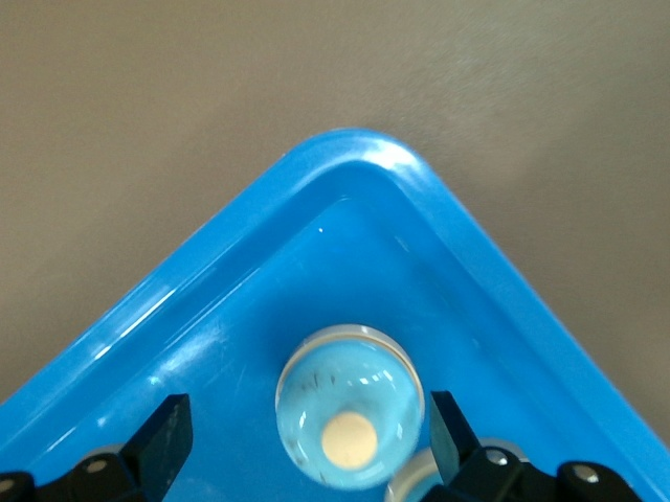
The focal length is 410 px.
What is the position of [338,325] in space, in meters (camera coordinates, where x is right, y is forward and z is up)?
(0.001, 0.186, -0.034)

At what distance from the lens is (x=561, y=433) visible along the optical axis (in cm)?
18.5

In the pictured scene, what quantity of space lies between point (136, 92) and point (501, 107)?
168 millimetres

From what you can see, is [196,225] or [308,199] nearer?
[308,199]

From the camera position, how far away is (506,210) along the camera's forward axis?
18.4 cm

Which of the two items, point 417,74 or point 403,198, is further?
point 417,74

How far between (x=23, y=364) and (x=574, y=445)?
0.262m

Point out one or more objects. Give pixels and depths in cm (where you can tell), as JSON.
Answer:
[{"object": "tray floor", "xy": [241, 345], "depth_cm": 18.8}, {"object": "clear blue bell", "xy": [350, 408]}]

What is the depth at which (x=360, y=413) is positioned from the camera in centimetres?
15.1

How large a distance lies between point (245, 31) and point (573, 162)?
0.528ft

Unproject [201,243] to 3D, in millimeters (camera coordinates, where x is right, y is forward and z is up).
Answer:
(-52, 155, 4)

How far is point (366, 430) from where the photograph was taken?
15.0 centimetres

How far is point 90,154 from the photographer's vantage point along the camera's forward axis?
18.8cm

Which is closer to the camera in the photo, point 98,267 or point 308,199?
point 308,199

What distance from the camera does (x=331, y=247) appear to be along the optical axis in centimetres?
18.5

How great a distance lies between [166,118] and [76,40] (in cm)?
5.6

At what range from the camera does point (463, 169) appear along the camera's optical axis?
184mm

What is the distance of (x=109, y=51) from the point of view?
0.610 ft
